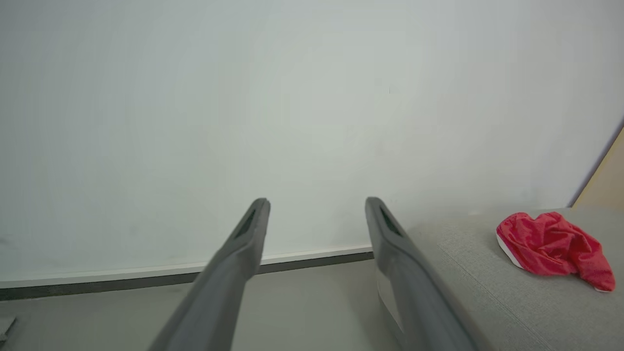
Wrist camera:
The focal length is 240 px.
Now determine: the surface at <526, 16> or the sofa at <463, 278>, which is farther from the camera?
the surface at <526, 16>

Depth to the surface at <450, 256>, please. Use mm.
about 481 millimeters

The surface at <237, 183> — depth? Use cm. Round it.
about 61 centimeters

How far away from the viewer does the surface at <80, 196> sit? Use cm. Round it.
about 50 centimeters

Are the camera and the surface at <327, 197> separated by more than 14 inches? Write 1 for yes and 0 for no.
1

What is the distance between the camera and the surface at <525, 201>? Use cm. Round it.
about 109 centimeters

